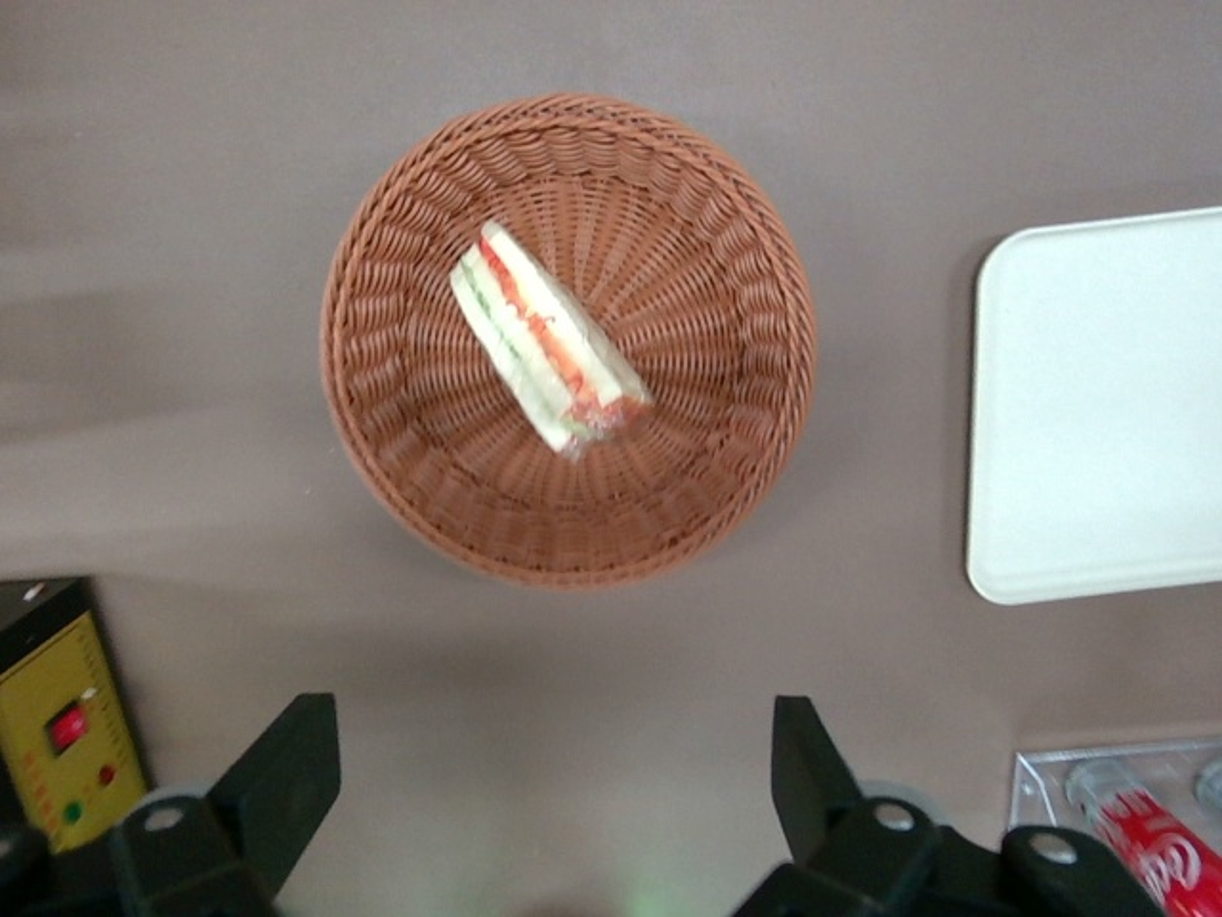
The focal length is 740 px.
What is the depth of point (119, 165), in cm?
45.3
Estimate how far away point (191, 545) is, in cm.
53.1
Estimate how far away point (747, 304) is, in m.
0.463
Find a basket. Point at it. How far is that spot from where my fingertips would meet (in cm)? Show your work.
Where the fingertips would meet: pixel (561, 705), depth ≈ 16.3 cm
Basket: pixel (646, 220), depth ≈ 45.4 cm
Forward = object depth − fingertip depth = 45.4 − 16.3 = 29.1 cm
Right of the fingertips ≈ 3.1 cm
Down from the fingertips ≈ -20.4 cm
Total distance = √(forward² + right² + down²) = √(29.1² + 3.1² + (-20.4)²) = 35.7 cm
